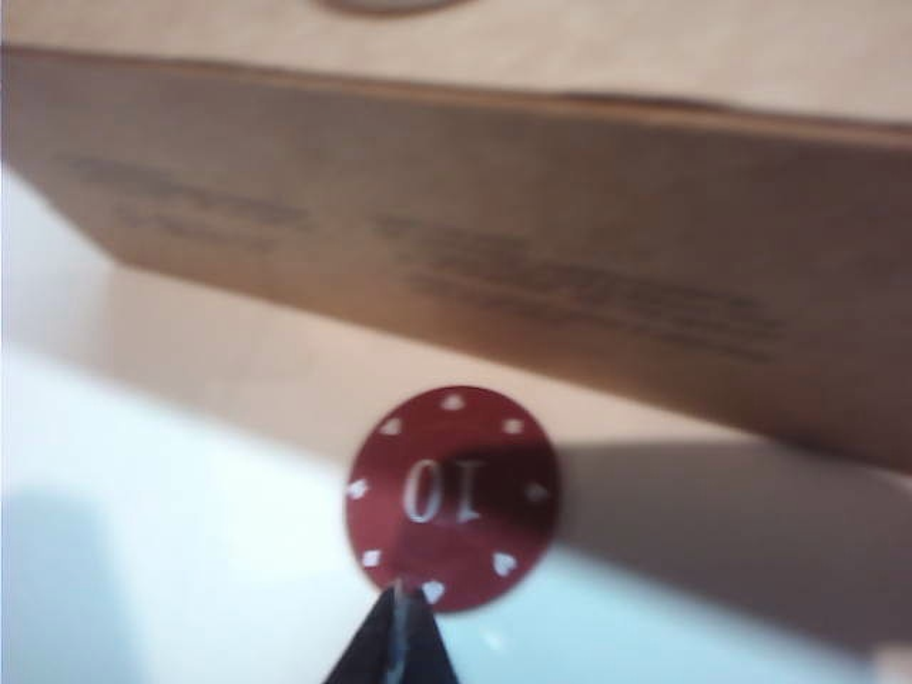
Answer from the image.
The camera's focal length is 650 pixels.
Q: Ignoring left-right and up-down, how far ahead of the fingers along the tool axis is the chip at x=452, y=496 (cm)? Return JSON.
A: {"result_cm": 1.9}
